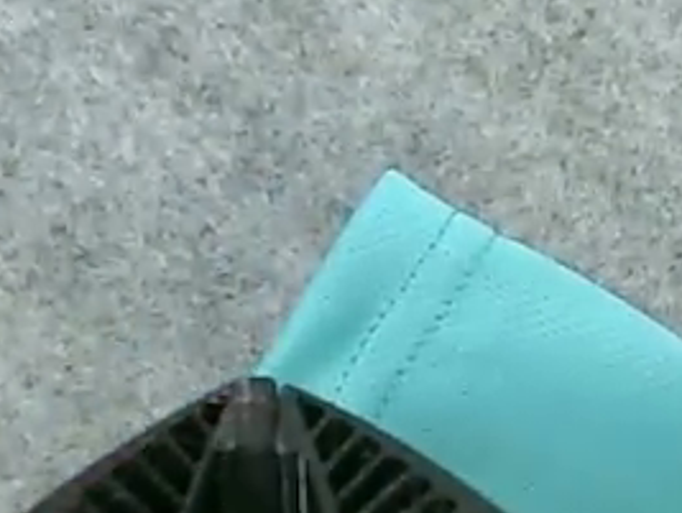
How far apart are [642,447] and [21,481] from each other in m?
0.083

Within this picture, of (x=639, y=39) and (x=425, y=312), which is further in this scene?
(x=639, y=39)

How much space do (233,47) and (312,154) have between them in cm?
2.0

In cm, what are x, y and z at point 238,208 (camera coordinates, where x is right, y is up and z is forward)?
(-1.5, 0.7, 17.0)

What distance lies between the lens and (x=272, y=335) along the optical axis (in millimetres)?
166

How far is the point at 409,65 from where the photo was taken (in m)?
0.179

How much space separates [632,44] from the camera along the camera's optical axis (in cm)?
18.5

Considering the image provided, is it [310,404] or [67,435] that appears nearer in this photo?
[310,404]

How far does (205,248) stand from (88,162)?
2.1 cm

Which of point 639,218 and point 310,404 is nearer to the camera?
point 310,404

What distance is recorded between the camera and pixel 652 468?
15.8cm

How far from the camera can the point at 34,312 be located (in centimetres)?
16.2

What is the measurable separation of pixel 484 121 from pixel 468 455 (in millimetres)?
52

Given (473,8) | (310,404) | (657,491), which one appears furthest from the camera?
(473,8)

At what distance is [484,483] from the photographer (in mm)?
156

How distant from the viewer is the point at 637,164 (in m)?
0.180

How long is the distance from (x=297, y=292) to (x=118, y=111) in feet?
0.123

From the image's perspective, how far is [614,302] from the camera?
0.162 m

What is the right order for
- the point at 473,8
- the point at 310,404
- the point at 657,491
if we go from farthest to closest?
the point at 473,8 → the point at 657,491 → the point at 310,404

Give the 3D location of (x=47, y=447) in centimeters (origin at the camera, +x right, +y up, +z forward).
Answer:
(-4.0, -2.6, 15.9)

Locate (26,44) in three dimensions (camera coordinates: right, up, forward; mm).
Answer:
(-46, 31, 171)

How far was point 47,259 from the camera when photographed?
0.539ft
